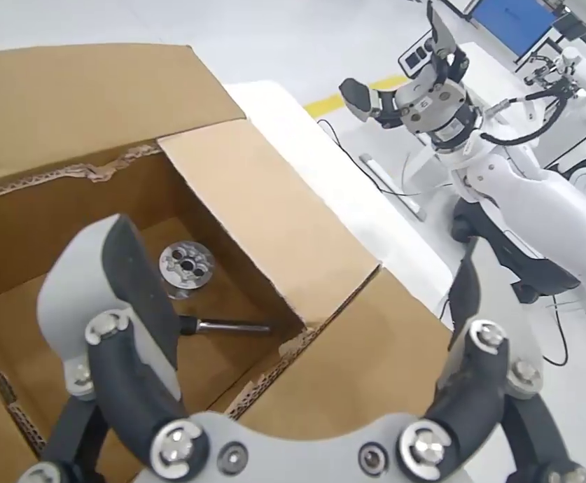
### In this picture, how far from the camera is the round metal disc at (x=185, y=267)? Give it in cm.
About 36.7 centimetres.

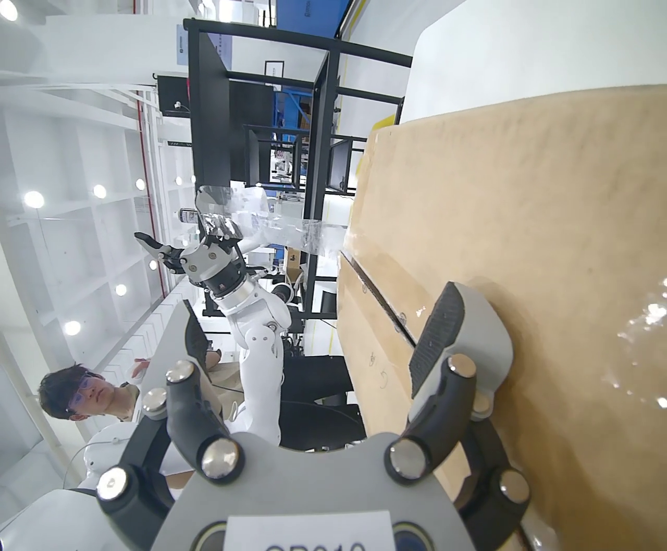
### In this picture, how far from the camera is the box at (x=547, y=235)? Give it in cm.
About 7.8 centimetres.

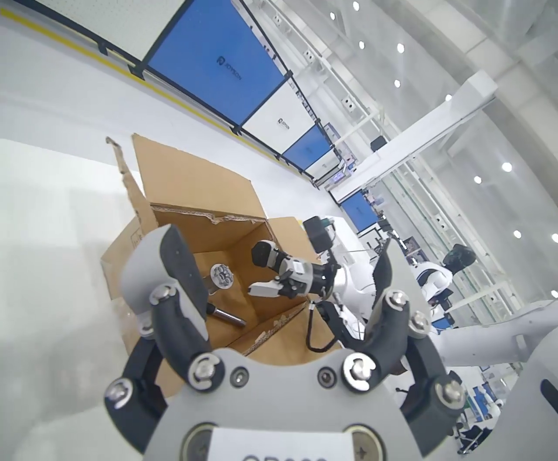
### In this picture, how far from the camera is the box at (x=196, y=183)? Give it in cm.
About 36.7 centimetres.

